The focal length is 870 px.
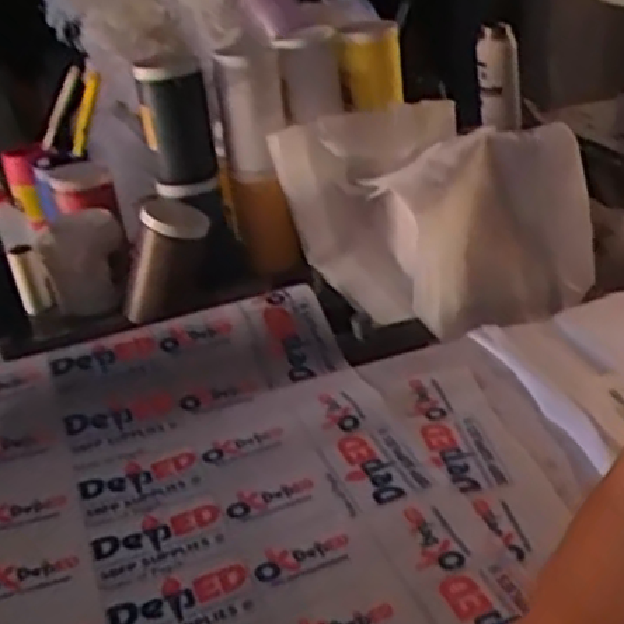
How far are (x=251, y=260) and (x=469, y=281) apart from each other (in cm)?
36.2

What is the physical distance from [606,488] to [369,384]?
2.082 ft

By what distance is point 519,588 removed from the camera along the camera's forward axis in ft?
2.454

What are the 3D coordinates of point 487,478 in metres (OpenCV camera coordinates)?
(0.184, 0.175, 0.903)

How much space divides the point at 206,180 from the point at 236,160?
0.055 meters

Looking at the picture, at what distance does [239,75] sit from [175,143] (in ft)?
0.461

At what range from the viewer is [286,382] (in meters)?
1.115

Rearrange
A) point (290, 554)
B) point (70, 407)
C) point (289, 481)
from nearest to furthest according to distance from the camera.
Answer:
point (290, 554)
point (289, 481)
point (70, 407)

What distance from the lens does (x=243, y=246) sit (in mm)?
1381

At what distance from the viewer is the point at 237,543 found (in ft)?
2.813

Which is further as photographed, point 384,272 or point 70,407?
point 384,272

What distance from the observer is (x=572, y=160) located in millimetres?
1238

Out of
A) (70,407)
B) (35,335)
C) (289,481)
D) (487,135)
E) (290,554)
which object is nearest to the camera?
(290,554)

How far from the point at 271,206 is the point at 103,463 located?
55.0cm

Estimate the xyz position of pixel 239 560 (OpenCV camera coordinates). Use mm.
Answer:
(-69, 236, 834)

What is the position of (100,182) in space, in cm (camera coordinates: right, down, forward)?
(-34.7, -21.2, 147.6)

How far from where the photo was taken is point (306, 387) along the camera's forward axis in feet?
3.605

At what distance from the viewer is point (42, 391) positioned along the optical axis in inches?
42.84

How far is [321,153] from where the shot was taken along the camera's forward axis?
52.64 inches

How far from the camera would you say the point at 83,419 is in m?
1.056

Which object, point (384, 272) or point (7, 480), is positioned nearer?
point (7, 480)

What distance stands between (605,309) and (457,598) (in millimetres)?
580

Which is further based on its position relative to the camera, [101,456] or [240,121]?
[240,121]
